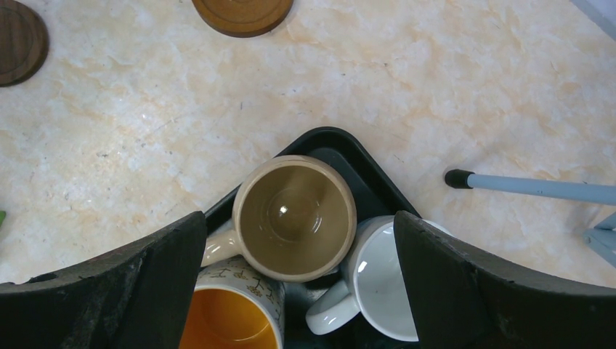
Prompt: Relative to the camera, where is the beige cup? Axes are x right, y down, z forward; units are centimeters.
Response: (-1.6, 5.5, 30.2)

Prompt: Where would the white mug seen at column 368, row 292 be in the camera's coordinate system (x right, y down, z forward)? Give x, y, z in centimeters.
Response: (4.5, 8.6, 23.2)

